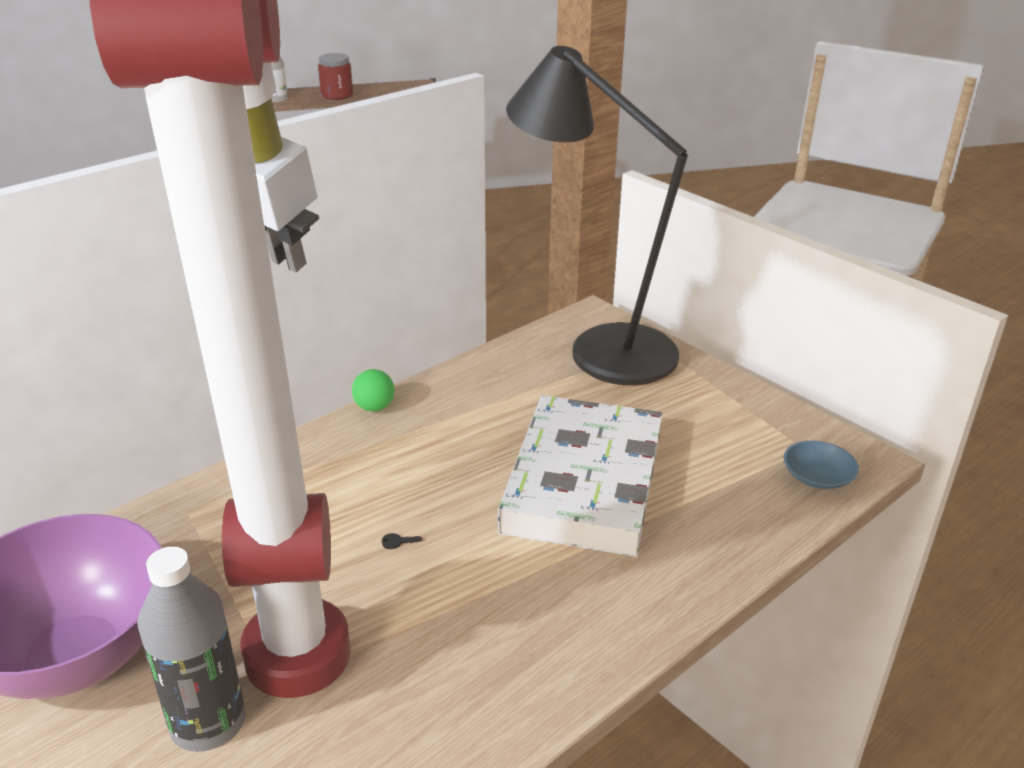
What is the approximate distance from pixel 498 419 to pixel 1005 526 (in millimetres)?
1603

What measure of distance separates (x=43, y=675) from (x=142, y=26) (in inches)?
21.30

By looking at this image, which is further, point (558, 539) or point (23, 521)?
point (23, 521)

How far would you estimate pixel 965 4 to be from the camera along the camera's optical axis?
401.3 cm

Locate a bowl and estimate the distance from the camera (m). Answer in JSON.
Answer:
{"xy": [821, 464], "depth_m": 1.161}

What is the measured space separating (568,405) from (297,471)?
489 millimetres

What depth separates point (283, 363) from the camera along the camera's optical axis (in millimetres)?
718

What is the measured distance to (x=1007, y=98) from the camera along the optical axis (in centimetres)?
430.8

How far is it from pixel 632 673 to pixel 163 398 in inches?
32.03

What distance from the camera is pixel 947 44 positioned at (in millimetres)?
4092

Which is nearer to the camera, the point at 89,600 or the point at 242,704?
the point at 242,704

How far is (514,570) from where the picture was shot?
1015 millimetres

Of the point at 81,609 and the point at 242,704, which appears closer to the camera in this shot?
the point at 242,704

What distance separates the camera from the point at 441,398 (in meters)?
1.28

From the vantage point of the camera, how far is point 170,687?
2.589ft

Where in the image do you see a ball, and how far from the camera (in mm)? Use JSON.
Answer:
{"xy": [373, 390], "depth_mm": 1215}

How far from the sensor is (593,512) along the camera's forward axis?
3.407 feet

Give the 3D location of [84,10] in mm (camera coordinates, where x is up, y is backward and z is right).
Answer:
(1237, -3254, -1416)

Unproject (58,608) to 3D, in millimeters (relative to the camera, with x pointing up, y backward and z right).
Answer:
(-218, -956, -441)
